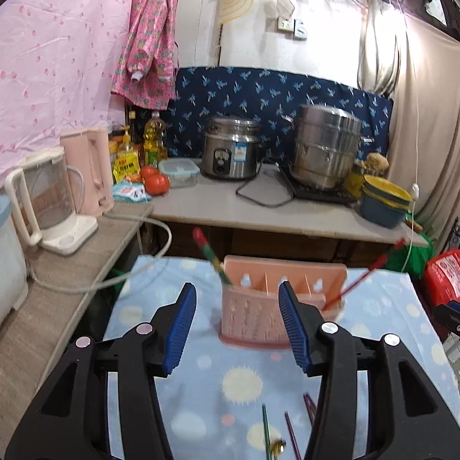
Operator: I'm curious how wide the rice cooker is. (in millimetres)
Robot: 233
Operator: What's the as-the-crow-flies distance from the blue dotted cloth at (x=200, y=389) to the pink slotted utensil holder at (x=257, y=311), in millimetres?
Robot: 153
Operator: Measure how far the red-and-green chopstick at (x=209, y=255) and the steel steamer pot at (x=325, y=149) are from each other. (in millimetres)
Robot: 667
